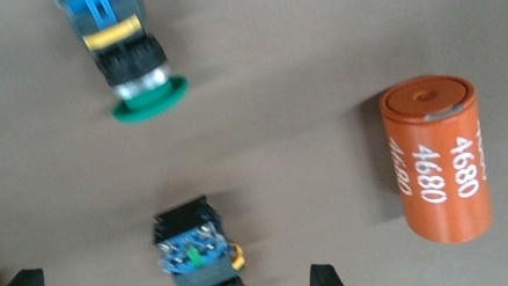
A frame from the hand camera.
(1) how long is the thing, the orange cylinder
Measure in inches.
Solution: 4
